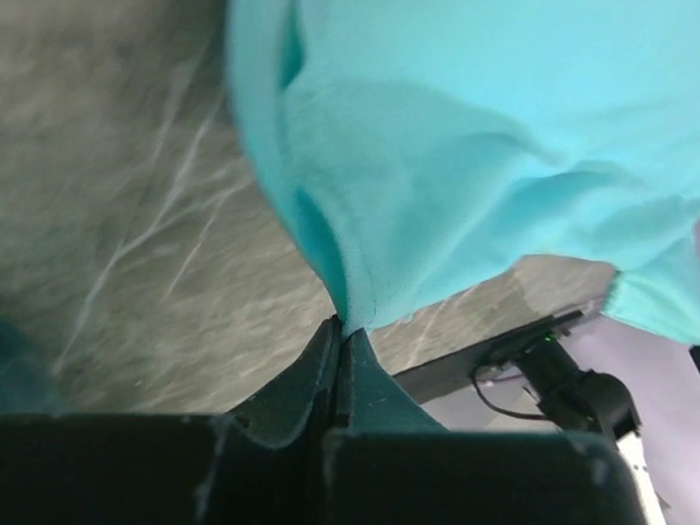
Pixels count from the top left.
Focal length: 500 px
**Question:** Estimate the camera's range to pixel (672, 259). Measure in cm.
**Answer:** Its depth is about 43.6 cm.

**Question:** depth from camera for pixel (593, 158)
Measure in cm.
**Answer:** 31.0 cm.

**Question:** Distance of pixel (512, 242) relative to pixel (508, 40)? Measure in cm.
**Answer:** Best guess: 12.4 cm.

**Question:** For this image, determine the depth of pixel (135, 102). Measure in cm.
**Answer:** Looks like 14.3 cm.

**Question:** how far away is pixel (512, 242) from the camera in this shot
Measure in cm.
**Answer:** 29.0 cm.

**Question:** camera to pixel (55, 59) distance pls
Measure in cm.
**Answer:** It's roughly 12.5 cm from the lens.

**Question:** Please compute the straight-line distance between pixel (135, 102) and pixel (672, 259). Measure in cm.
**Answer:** It's about 46.0 cm.

